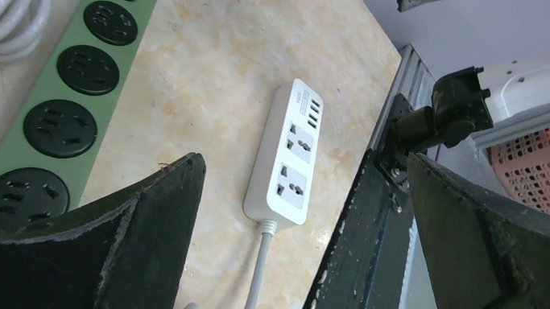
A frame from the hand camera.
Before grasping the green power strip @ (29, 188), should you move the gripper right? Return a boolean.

False

